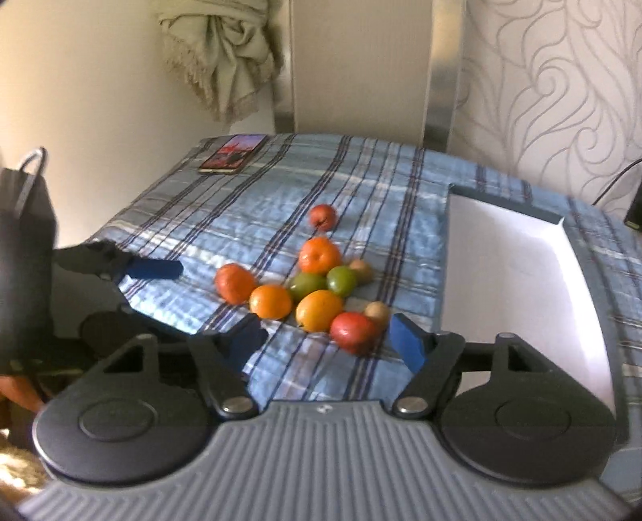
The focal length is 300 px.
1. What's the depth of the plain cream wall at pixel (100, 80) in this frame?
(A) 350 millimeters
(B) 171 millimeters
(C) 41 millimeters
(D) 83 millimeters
A
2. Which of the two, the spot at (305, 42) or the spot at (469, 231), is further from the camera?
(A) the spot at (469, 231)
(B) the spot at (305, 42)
B
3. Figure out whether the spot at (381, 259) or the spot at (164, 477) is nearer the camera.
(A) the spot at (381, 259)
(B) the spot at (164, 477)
B
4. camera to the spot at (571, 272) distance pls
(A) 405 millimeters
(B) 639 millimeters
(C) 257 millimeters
C
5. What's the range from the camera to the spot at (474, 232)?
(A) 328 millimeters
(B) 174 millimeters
A
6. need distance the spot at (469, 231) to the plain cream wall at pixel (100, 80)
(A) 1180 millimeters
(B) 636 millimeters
B
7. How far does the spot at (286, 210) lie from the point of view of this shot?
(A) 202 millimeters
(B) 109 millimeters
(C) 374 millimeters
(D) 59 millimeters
C
